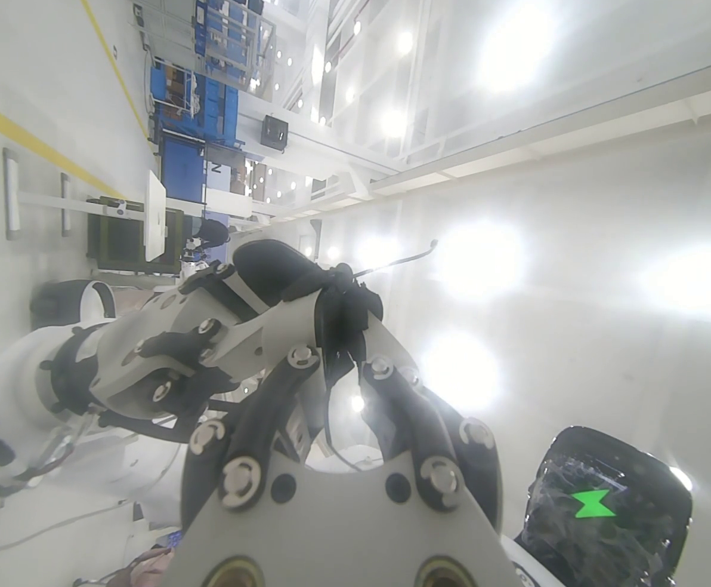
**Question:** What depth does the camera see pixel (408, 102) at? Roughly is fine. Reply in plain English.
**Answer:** Seen from the camera, pixel (408, 102) lies at a depth of 192 in.

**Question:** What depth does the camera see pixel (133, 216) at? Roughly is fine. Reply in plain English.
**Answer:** Seen from the camera, pixel (133, 216) lies at a depth of 69 in.

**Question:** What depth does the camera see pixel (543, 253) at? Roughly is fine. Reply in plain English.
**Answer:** Seen from the camera, pixel (543, 253) lies at a depth of 136 in.

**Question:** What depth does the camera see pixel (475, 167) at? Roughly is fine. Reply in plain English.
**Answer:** Seen from the camera, pixel (475, 167) lies at a depth of 159 in.

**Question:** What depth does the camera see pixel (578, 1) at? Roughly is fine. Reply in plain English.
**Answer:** Seen from the camera, pixel (578, 1) lies at a depth of 128 in.

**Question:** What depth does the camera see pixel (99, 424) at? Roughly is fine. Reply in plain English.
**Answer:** Seen from the camera, pixel (99, 424) lies at a depth of 6 in.

